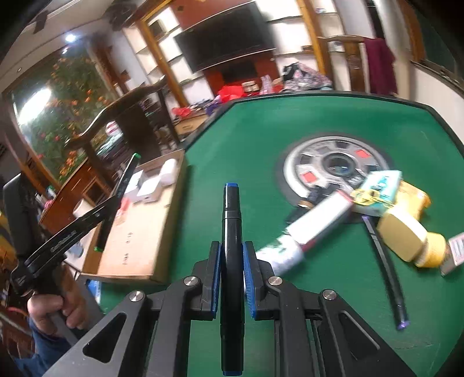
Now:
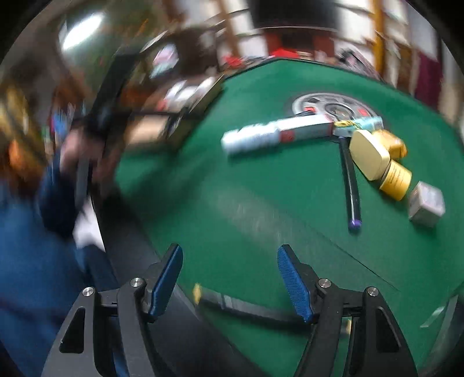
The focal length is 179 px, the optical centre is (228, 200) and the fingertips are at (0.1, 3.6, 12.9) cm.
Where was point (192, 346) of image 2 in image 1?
out of view
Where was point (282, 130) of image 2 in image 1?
[304, 244]
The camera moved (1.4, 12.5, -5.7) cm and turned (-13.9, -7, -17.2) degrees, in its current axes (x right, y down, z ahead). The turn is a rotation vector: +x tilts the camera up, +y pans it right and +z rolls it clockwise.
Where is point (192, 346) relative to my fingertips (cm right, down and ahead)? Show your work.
Same point in image 1: out of view, so can't triangulate
Depth ≈ 12.1 cm
Right of the camera ≈ -3.4 cm
Down from the camera ≈ 13.5 cm
Offset = (right, down, depth) − fingertips = (-3.4, 13.5, 12.1) − (0.1, 3.6, 12.9) = (-3.5, 9.9, -0.8) cm
Between the fingers? no
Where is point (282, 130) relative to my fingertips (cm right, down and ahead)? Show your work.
Same point in image 1: (304, 244)
Lens distortion: too large to triangulate
Depth ≈ 22.6 cm
Right of the camera ≈ 7.5 cm
Down from the camera ≈ -9.6 cm
Offset = (right, down, depth) − fingertips = (7.5, -9.6, 22.6) − (0.1, 3.6, 12.9) = (7.4, -13.2, 9.7) cm
Between the fingers? no
